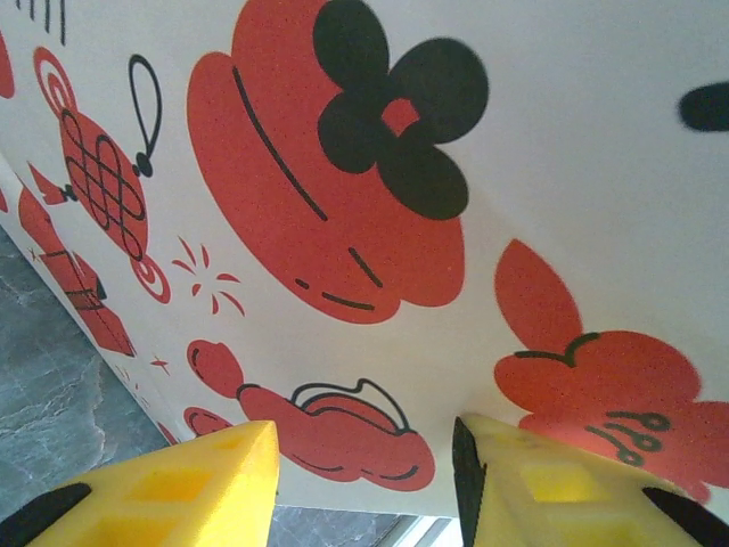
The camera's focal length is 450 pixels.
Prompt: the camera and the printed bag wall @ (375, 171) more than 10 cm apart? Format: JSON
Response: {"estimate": false}

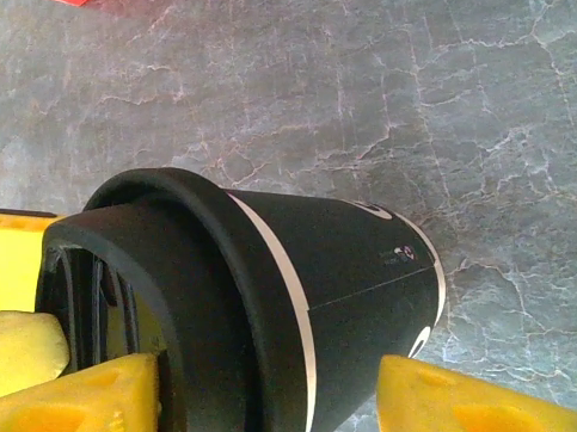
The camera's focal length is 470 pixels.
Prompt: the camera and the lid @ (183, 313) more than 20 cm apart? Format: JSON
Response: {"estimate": false}

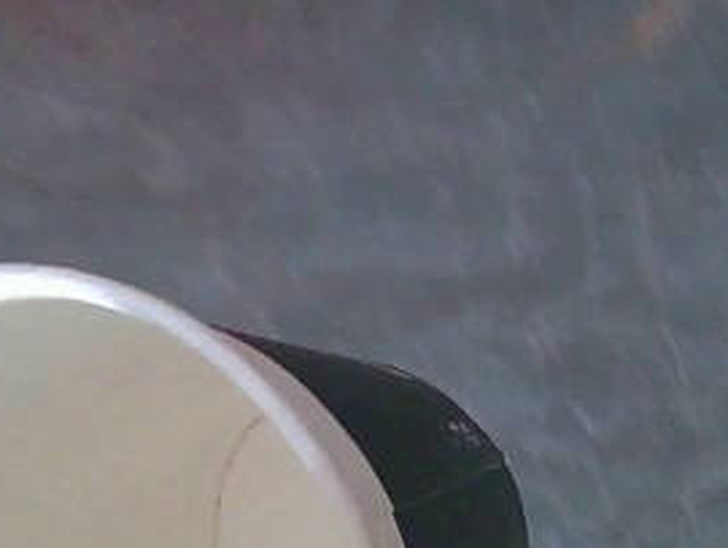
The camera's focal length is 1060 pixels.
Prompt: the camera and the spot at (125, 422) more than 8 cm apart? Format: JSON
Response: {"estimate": true}

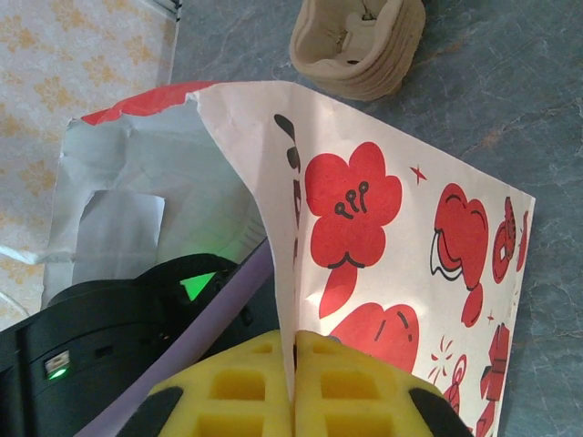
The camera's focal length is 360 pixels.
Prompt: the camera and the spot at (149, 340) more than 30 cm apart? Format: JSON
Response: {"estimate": false}

